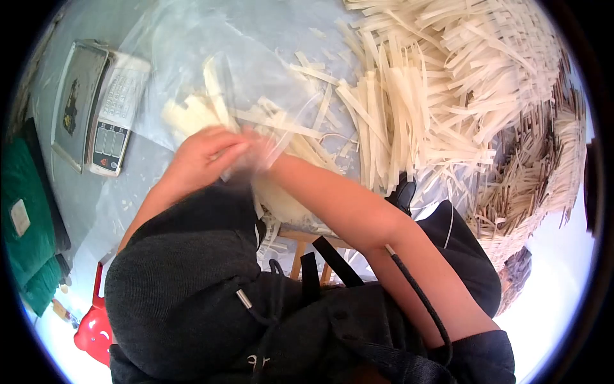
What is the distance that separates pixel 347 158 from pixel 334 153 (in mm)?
40

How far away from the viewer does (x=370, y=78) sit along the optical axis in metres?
0.38

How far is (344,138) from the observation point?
0.48 m

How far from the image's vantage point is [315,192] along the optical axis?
0.875ft

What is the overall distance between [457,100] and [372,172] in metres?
0.35

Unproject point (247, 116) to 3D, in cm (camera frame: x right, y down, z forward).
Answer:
(-11.6, -15.7, 39.7)

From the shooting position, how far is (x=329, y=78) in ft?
1.33

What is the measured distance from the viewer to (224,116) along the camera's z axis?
0.31m

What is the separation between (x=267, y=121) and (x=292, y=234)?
329 mm

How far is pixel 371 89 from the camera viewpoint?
40.0cm

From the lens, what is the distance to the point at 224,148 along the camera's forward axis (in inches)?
9.84

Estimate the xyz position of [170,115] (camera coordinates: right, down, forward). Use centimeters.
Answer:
(-24.7, -14.0, 29.3)

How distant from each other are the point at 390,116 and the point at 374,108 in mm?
55

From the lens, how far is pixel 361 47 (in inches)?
14.40

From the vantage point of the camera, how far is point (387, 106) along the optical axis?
0.43 meters

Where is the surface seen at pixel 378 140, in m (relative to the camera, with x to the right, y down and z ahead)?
(0.203, -0.123, 0.470)

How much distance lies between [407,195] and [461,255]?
0.27 meters
